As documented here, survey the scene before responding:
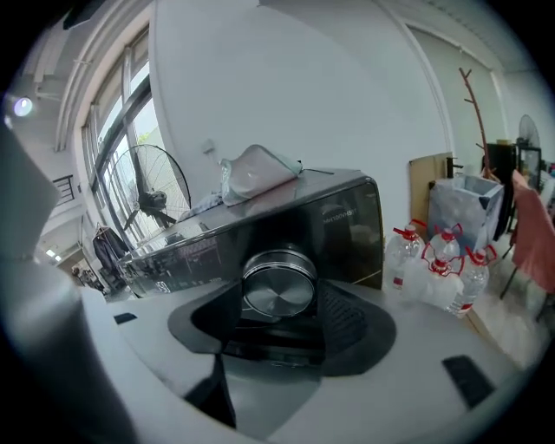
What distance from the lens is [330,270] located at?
4.87 inches

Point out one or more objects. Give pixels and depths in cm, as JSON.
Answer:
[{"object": "cloth", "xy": [255, 174], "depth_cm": 21.6}]

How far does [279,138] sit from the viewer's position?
0.829 metres

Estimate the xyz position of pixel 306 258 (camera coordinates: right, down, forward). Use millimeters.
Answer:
(22, 31, 99)

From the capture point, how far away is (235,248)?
0.100m

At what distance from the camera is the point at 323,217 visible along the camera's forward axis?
0.330 feet

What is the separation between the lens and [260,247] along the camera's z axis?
100 mm

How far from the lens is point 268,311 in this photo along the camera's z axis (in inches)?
3.69

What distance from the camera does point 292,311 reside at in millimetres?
94

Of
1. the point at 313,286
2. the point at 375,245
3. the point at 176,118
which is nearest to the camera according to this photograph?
the point at 313,286

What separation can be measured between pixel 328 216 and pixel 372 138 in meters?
1.102

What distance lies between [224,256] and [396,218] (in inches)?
55.95

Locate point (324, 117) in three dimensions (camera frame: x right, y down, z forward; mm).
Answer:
(317, -699, 745)

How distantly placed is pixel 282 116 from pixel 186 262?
1002 mm

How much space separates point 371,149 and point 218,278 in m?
1.161

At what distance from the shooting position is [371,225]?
0.103 meters

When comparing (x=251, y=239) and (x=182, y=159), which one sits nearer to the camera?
(x=251, y=239)

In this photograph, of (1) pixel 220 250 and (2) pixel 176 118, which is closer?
(1) pixel 220 250
